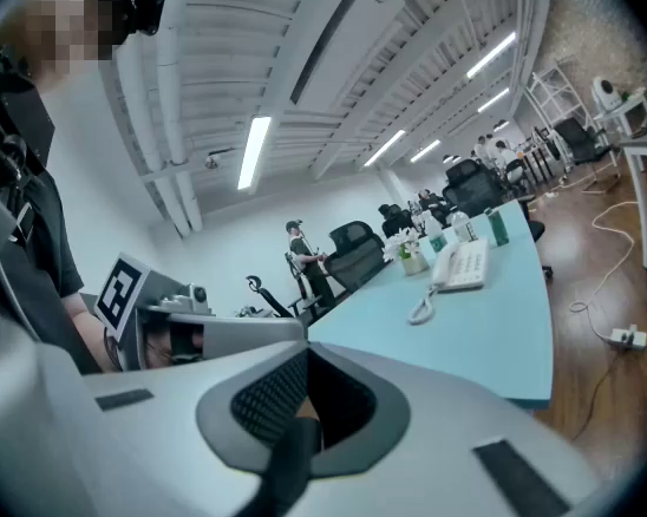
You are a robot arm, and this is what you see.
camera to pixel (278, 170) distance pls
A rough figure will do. 3.38 m
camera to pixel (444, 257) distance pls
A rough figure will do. 0.52 m
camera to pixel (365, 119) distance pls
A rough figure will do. 2.52 m
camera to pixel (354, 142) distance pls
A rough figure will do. 3.25 m
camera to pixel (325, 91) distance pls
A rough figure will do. 1.61 m
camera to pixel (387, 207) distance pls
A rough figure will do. 2.80 m
